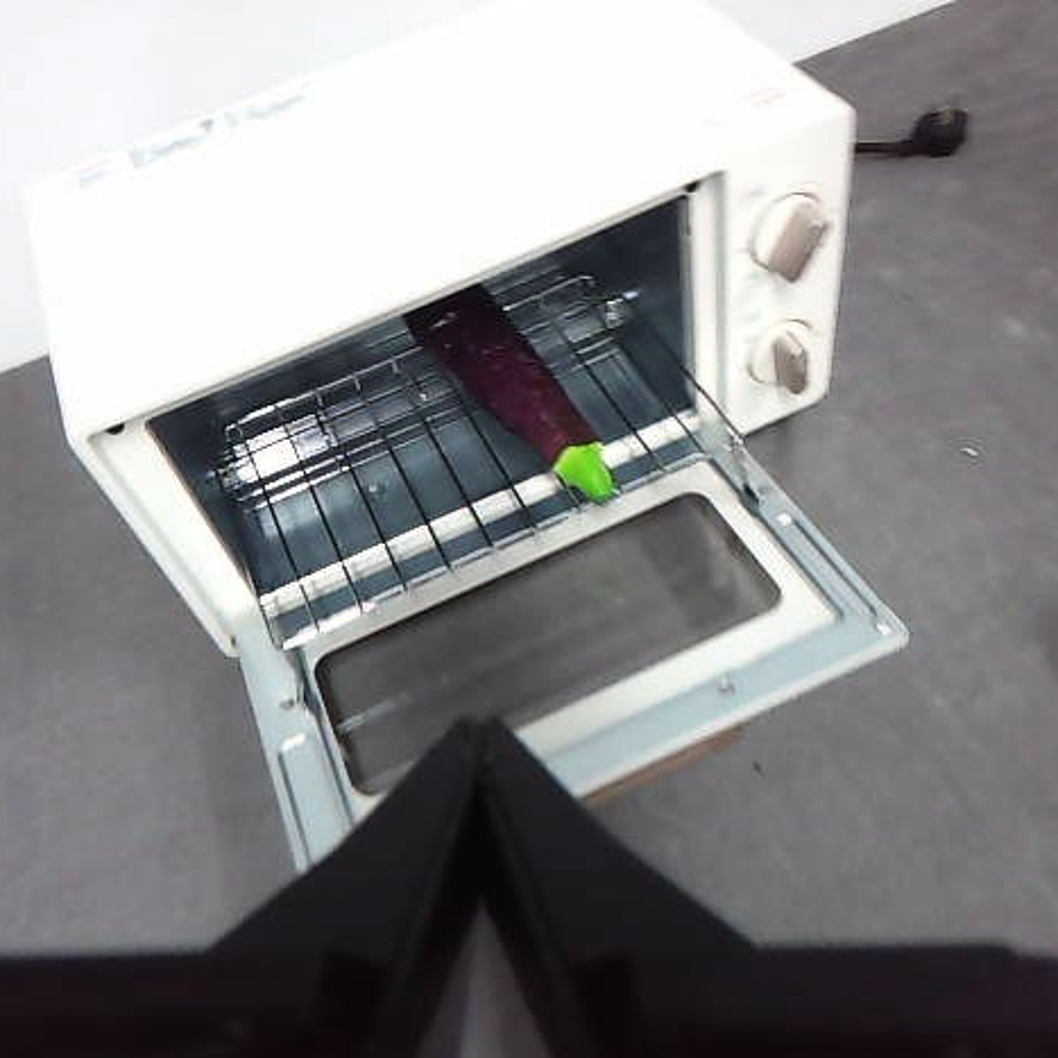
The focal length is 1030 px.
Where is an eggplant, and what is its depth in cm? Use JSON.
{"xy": [463, 329], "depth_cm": 51.9}
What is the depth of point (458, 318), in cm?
52.5
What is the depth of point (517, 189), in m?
0.445
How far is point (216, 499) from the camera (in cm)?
52.4
